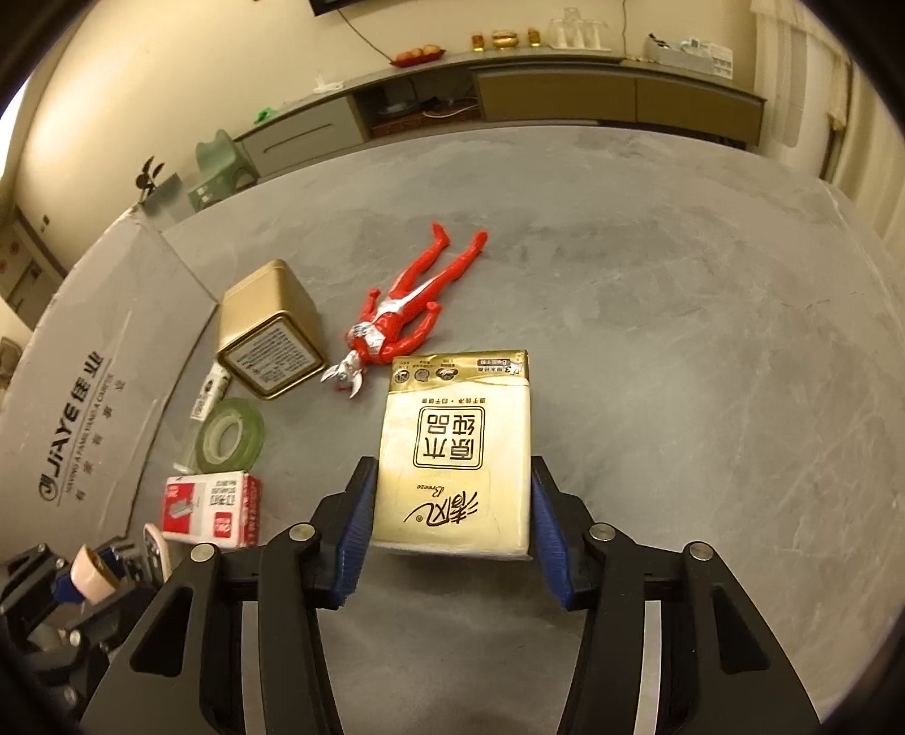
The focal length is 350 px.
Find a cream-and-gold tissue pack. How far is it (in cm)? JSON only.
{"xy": [453, 478], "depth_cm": 10.6}
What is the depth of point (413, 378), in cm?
12.9
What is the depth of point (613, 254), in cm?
17.9
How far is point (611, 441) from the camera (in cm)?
12.6
